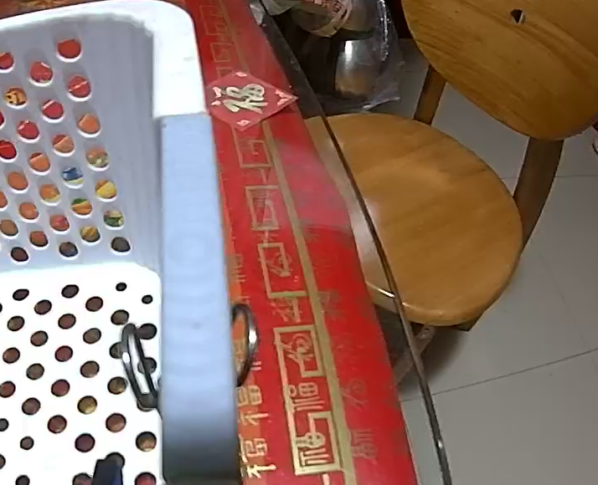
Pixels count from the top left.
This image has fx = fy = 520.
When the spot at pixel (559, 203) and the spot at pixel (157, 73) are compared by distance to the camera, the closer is the spot at pixel (157, 73).
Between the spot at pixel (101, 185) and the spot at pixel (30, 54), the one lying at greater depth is the spot at pixel (101, 185).
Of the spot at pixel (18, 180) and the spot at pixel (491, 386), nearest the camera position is the spot at pixel (18, 180).
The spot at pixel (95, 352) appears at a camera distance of 8 inches.
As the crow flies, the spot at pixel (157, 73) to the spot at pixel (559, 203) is 64 inches.
